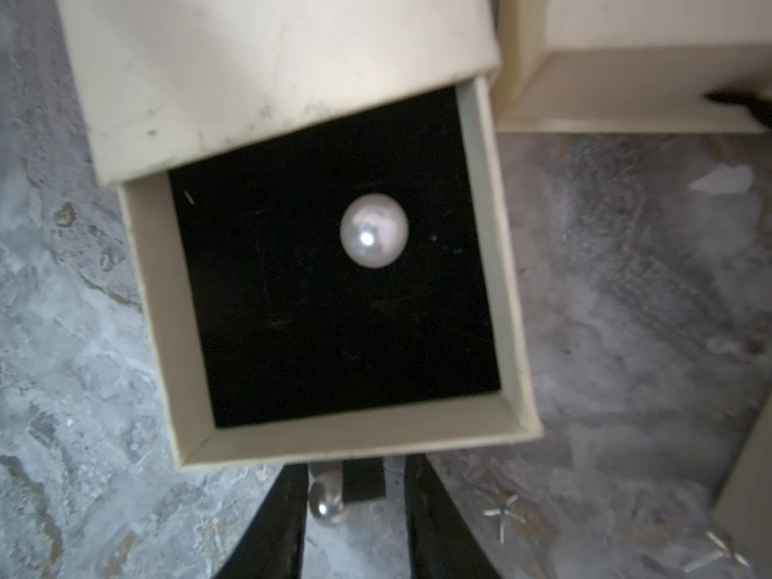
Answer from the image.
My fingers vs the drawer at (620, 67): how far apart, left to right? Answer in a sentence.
The left-right offset of the drawer at (620, 67) with respect to the end effector is 0.044 m right.
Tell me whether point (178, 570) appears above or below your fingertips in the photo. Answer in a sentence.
Point (178, 570) appears below the fingertips in the photo.
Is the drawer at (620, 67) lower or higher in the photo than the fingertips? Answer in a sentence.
In the photo, the drawer at (620, 67) appears higher than the fingertips.
